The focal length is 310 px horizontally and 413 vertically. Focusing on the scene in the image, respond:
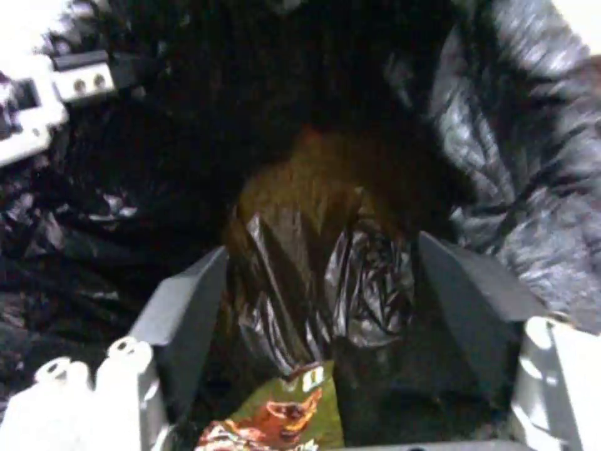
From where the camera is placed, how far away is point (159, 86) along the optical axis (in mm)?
230

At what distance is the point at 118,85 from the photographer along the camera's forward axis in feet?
0.631

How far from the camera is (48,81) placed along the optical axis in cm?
16.8

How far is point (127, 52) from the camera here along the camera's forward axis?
0.203m

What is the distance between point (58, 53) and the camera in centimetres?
17.8

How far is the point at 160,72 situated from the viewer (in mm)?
227

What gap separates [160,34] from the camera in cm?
21.6
